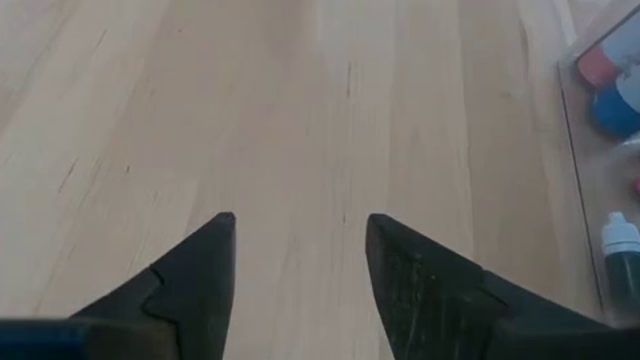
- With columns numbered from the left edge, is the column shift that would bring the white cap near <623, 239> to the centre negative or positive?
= negative
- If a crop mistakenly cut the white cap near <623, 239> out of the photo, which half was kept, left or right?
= left
